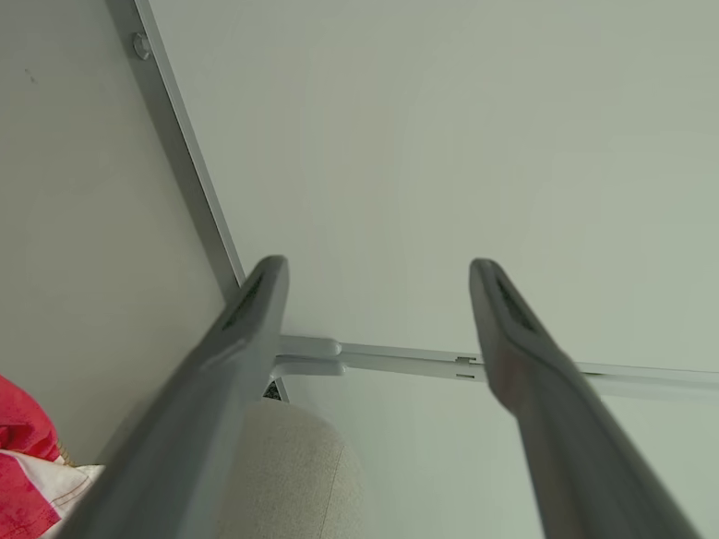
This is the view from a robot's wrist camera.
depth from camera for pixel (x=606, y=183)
~578mm

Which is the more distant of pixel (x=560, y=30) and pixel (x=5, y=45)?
Pixel (x=560, y=30)

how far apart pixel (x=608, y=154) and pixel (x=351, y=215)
~359mm

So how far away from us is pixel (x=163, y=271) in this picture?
~676mm

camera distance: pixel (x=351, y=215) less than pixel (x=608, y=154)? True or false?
False

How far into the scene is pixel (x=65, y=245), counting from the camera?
~505mm

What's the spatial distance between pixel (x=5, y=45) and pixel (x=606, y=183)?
~681mm

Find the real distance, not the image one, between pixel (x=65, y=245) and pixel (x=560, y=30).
~598mm

